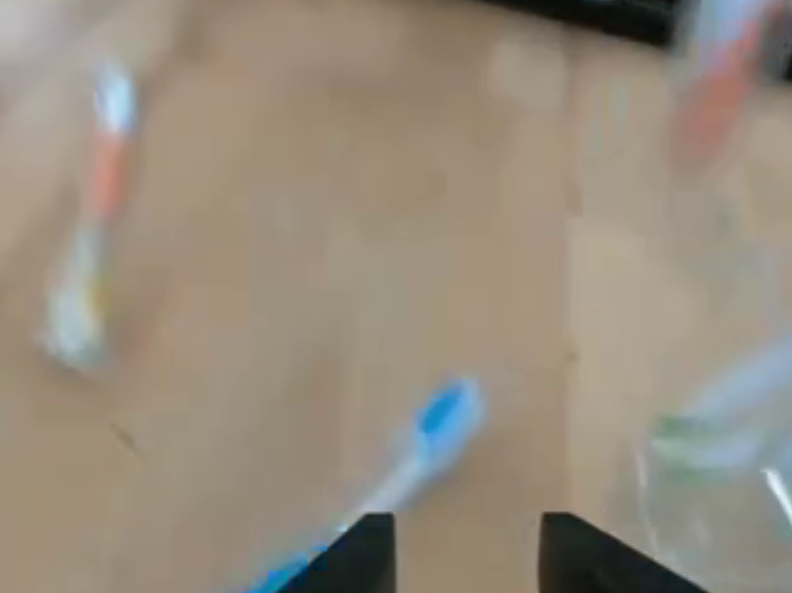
The forward offset of the toothbrush seen at (448, 424) from the gripper's fingertips along the gripper's axis is 11cm.
